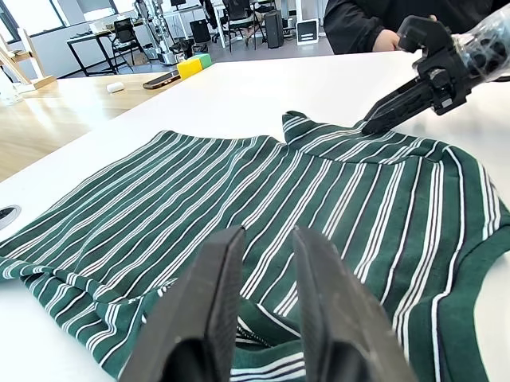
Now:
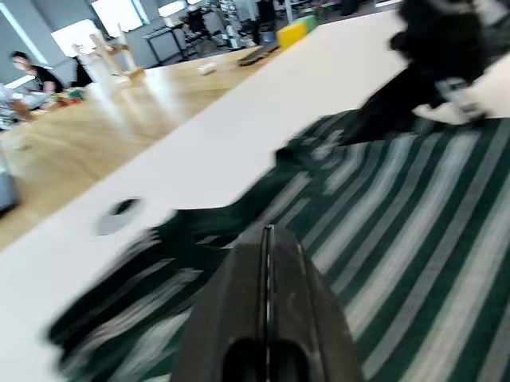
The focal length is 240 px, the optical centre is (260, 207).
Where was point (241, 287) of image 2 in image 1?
on the gripper
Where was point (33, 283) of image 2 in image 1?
out of view
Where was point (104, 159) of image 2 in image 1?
out of view
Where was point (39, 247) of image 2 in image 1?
out of view
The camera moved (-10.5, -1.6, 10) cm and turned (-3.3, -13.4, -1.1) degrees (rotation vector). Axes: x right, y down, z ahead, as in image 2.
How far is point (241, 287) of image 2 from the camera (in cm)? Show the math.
Same point in image 1: it moves with the camera, so can't triangulate
Estimated depth ≈ 6.2 cm
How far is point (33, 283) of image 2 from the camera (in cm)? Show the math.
Same point in image 1: out of view, so can't triangulate
Estimated depth ≈ 26.1 cm
